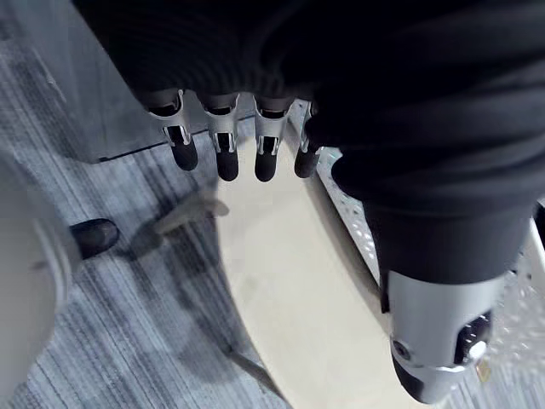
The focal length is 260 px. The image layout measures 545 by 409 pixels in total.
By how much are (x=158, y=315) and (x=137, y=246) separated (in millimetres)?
149

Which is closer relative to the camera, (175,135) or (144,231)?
(175,135)

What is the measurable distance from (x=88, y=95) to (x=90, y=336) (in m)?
0.43

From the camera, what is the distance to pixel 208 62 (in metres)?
0.06

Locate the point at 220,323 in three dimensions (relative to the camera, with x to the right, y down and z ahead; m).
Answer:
(-0.134, 0.254, 0.590)

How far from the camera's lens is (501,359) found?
215mm

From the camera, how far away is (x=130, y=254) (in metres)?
0.53

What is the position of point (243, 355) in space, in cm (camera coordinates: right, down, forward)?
(-8.4, 33.7, 60.6)

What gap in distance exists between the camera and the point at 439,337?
0.07 metres

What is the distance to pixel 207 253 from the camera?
1.954 ft

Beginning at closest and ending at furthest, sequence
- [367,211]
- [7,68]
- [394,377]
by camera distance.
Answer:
[367,211] → [394,377] → [7,68]

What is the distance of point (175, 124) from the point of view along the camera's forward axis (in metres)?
0.13

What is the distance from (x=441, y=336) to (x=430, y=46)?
68 millimetres

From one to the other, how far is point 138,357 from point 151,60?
23.66 inches

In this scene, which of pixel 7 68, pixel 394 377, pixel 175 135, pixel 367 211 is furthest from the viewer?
pixel 7 68

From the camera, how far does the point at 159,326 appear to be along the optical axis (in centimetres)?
53.3

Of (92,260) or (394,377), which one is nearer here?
(394,377)

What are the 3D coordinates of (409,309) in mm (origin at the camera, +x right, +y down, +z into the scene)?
(35, 26, 69)

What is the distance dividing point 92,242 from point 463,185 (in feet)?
1.78

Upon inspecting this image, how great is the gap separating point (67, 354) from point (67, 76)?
0.46 meters

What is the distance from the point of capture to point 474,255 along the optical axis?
5.4 cm

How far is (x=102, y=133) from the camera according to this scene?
1.369ft

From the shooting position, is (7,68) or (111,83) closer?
(111,83)
